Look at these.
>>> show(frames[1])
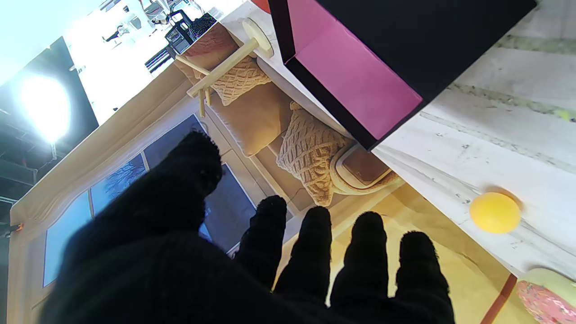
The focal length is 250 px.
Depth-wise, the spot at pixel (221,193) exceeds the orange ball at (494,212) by 0.41 meters.
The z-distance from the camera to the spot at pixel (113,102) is 2.97 meters.
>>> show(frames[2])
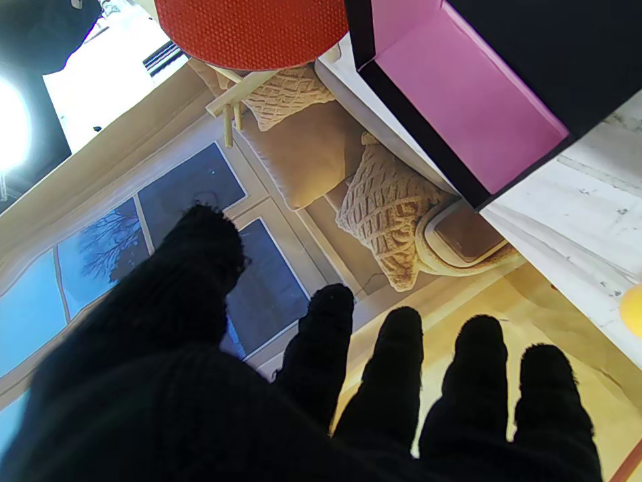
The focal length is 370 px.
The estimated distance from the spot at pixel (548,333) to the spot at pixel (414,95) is 0.39 meters.
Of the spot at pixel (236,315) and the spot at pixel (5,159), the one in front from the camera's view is the spot at pixel (236,315).
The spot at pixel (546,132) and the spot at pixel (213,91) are 0.87 meters apart.
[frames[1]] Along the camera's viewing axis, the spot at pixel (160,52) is 3.00 meters out.
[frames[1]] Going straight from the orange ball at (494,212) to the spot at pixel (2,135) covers 4.09 meters.
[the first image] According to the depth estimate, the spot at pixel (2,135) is 2.62 meters from the camera.
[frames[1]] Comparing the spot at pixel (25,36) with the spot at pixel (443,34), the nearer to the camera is the spot at pixel (443,34).
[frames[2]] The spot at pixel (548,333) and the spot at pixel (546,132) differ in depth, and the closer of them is the spot at pixel (546,132).
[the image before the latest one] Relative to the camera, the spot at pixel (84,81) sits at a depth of 3.06 meters.
